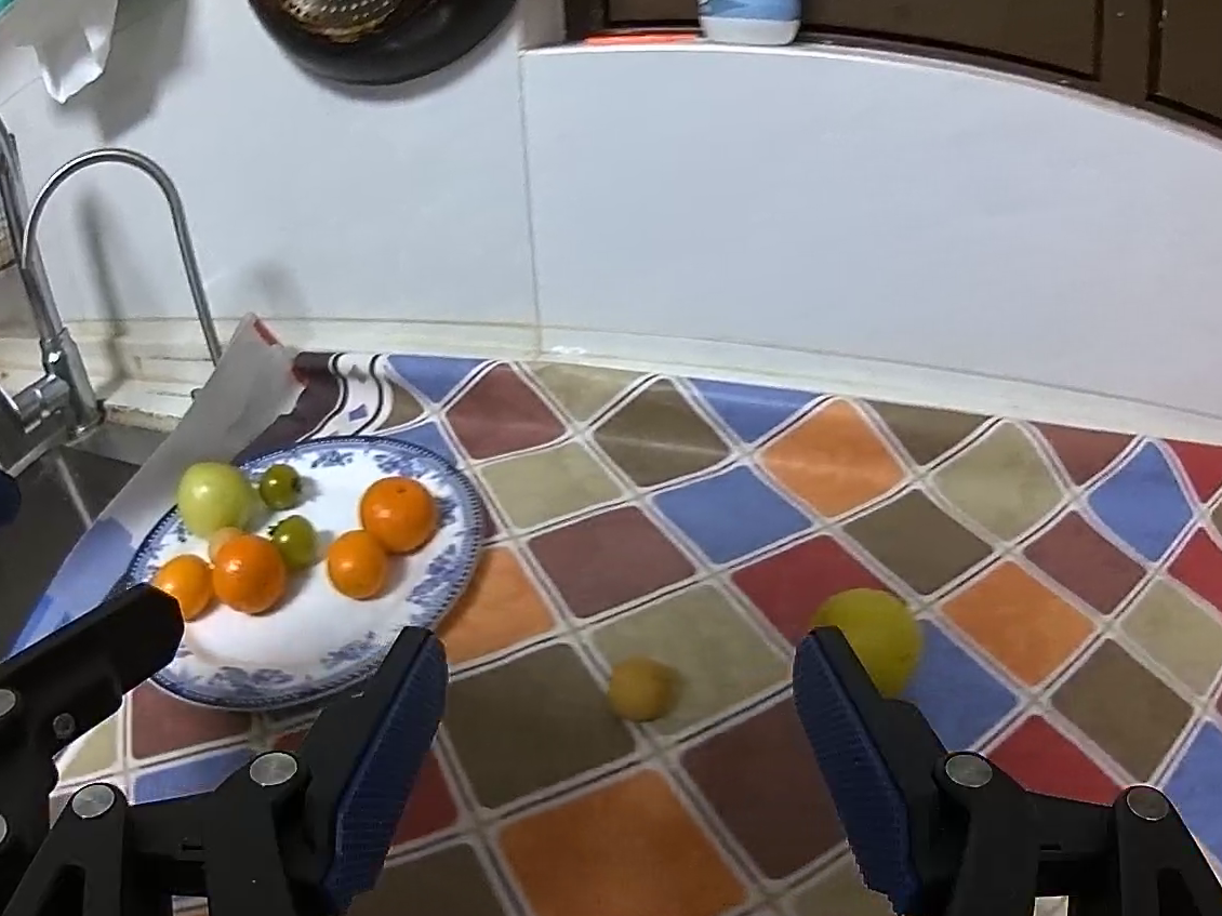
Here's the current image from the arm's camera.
Query: If someone pokes the left side of the small yellow fruit at (642, 689) from the camera's perspective, does it slide closer or farther with respect to the yellow-green fruit at (877, 633)?
Result: closer
Query: Trimming the picture from its left side, which would disappear sooner: the green apple or the small yellow fruit at (642, 689)?
Result: the green apple
Query: To place a cup beside the yellow-green fruit at (877, 633) on the side away from the green apple, should it go left or right of the yellow-green fruit at (877, 633) in the image?
Result: right
